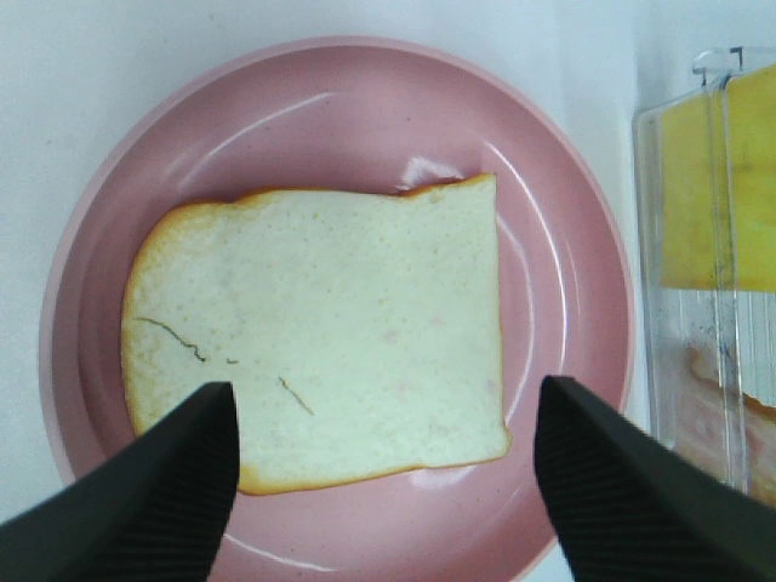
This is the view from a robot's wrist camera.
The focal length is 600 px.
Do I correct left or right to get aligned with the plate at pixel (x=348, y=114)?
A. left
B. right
A.
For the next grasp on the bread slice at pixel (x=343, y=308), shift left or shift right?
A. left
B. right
A.
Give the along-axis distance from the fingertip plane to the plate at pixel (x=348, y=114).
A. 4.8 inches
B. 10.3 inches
A.
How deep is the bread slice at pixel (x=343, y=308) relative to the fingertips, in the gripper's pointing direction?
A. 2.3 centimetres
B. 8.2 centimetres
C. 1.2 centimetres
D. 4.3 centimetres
B.
